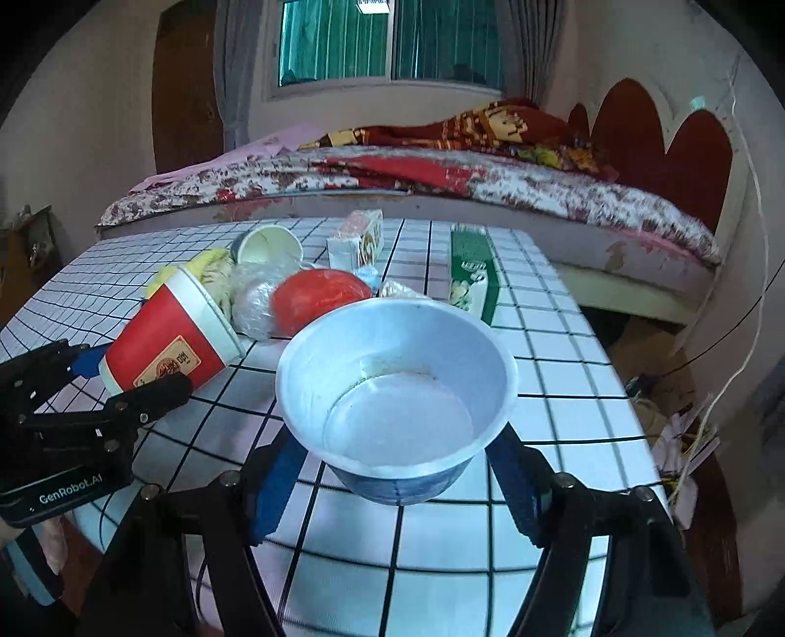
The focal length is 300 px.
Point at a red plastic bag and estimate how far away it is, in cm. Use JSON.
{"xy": [306, 295], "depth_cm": 19.4}
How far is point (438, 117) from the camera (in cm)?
150.3
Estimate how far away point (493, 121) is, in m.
1.030
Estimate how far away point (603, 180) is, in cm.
93.5
